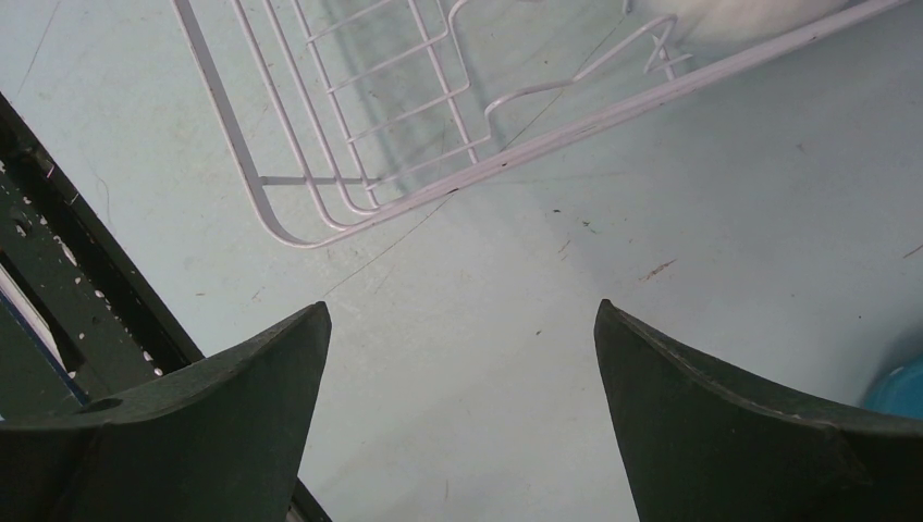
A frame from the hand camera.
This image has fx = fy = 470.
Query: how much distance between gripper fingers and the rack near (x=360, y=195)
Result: roughly 16.4 centimetres
